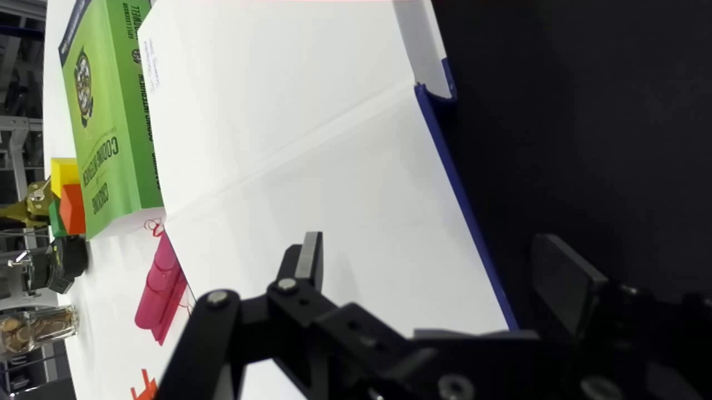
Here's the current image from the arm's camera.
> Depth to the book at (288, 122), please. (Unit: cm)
Depth: 21.2cm.
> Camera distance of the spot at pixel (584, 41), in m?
About 0.148m from the camera.
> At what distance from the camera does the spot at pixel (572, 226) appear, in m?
Its depth is about 0.156m.
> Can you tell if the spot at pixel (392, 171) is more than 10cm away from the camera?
yes
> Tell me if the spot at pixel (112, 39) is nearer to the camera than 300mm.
no
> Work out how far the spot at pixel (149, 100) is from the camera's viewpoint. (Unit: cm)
I'd estimate 33.0cm.
